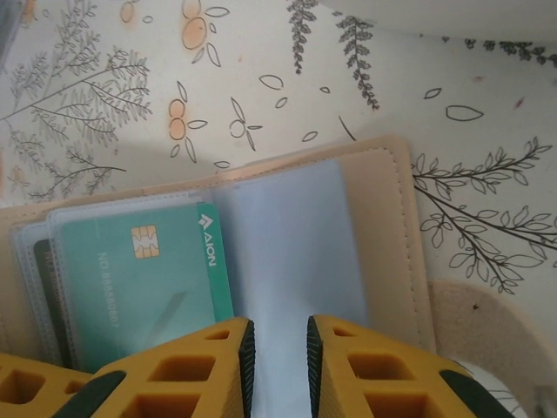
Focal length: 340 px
From the camera, how far is the teal credit card @ (139, 287)?

12.7 centimetres

What's the z-distance of the spot at (211, 287) from the camera?

12.4 centimetres

the depth at the spot at (318, 135)?

10.9 centimetres

Need depth of the spot at (23, 124) from the camera.

21.2 centimetres

